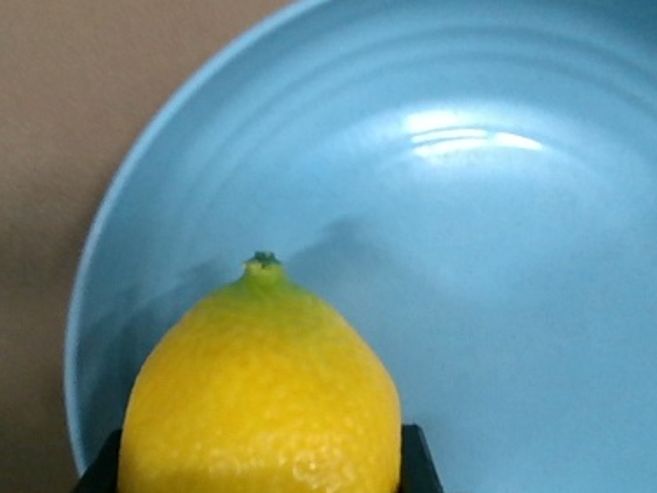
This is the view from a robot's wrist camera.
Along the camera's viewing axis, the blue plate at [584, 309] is 0.170m out.
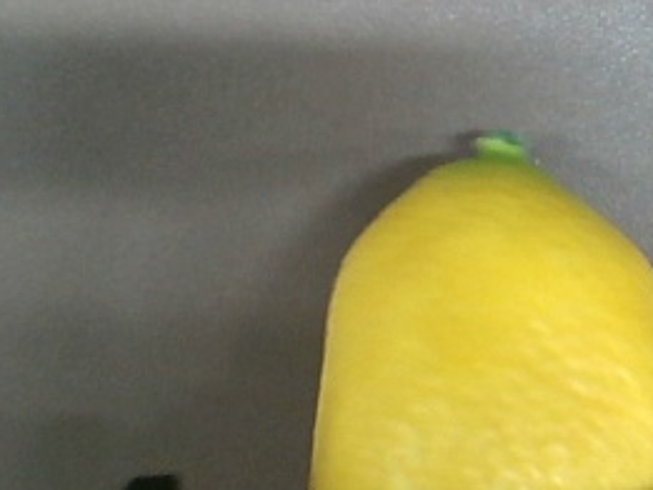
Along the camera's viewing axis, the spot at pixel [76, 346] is 0.196m out.
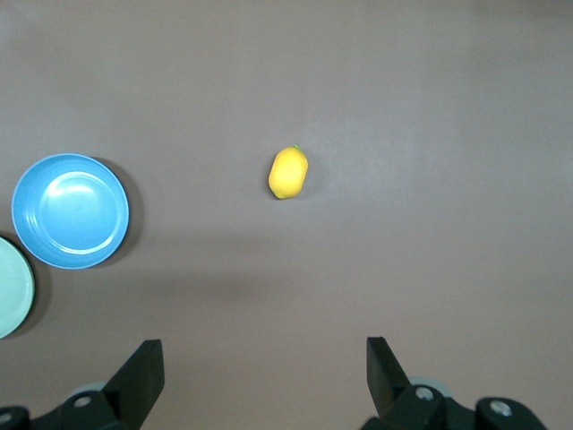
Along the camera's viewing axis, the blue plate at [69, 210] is 0.596m out.
